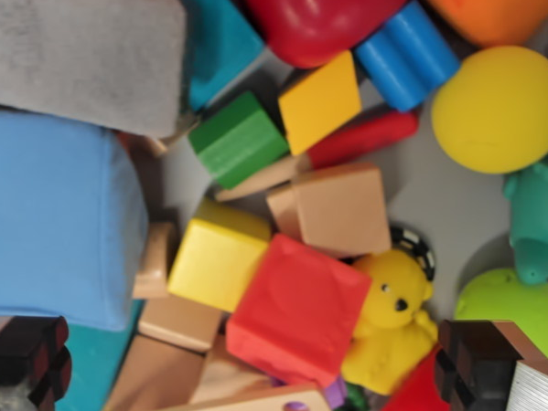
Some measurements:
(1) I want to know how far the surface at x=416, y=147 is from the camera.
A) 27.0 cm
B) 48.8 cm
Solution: A
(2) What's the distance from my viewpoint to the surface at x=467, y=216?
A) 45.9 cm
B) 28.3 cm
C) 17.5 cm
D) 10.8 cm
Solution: B
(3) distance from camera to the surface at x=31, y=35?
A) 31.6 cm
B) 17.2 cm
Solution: B
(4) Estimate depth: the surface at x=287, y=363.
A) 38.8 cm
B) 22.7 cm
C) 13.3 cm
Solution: B
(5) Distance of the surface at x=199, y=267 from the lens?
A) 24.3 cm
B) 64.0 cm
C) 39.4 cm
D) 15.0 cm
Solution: A
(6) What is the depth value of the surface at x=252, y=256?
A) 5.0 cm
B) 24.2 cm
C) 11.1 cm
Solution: B
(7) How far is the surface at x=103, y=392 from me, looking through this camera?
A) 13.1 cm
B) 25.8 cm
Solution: B
